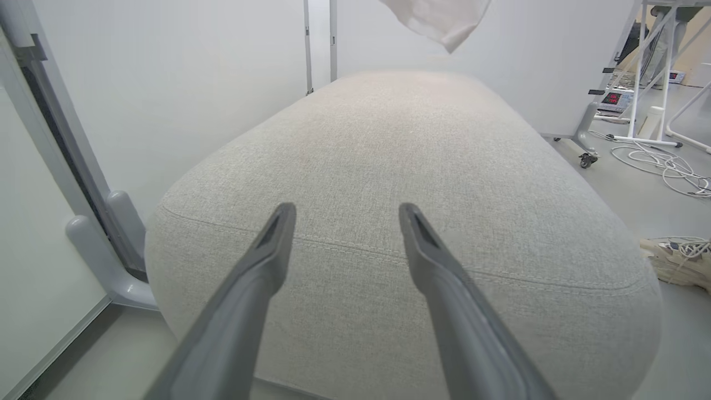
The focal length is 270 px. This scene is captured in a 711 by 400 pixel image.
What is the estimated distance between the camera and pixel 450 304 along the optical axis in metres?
0.065

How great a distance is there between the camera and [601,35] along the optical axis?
1008mm

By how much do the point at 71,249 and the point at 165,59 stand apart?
40.0 cm

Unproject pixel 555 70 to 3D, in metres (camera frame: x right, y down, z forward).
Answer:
(0.850, -0.507, 1.107)

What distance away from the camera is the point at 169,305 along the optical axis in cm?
31.5

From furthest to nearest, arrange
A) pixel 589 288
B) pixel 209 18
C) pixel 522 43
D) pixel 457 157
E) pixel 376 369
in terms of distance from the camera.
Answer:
pixel 522 43 > pixel 209 18 > pixel 457 157 > pixel 376 369 > pixel 589 288

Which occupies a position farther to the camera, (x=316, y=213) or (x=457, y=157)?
(x=457, y=157)

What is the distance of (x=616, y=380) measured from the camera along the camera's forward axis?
20.9 cm

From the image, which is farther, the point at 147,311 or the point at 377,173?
the point at 147,311

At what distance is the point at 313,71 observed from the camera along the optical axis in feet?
4.245

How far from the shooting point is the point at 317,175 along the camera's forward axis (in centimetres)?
30.1

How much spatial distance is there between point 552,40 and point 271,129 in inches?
48.40

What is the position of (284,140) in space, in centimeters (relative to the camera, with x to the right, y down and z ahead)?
(-9.7, -7.2, 38.3)

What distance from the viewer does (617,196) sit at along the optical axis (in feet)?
3.078

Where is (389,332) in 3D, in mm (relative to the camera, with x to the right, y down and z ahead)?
(31, 124, 237)

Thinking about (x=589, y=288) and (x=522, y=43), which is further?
(x=522, y=43)

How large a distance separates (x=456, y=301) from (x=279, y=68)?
1.142 m

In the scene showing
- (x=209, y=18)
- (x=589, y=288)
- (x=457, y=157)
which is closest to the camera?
(x=589, y=288)

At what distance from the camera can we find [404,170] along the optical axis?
30.2 cm

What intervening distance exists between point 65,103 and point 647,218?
147.3cm

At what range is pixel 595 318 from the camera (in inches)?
7.94

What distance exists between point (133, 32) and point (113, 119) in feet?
0.544

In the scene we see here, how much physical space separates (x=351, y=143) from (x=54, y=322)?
53.9 centimetres
